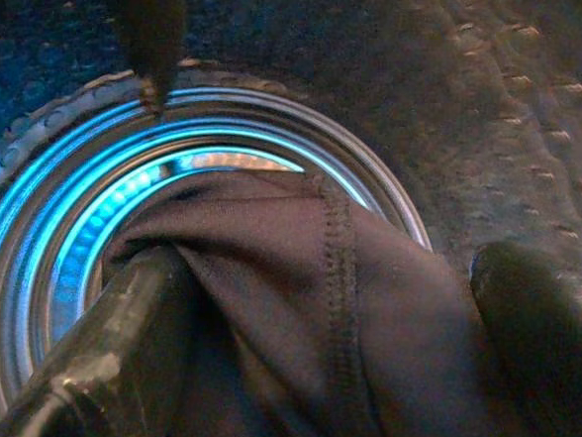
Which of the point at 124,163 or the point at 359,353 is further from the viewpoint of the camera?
the point at 124,163

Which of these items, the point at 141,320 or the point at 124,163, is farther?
the point at 124,163

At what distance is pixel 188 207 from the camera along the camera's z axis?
8.7 cm

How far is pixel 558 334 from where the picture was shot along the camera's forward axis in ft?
0.215

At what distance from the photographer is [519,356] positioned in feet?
0.260

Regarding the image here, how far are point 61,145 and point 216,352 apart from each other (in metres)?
0.437

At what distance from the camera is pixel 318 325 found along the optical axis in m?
0.077

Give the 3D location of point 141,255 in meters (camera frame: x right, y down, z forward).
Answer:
(-0.029, 0.007, 0.080)

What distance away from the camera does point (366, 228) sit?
0.268 feet

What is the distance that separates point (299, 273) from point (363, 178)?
0.454m

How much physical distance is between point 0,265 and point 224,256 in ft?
1.417

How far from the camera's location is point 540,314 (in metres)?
0.069

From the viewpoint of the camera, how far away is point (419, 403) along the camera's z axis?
74 mm

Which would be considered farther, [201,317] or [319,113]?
[319,113]

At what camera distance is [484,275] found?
3.34 inches

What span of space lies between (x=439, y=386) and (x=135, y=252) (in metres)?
0.064

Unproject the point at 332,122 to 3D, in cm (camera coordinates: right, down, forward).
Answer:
(5.3, -12.2, 51.0)
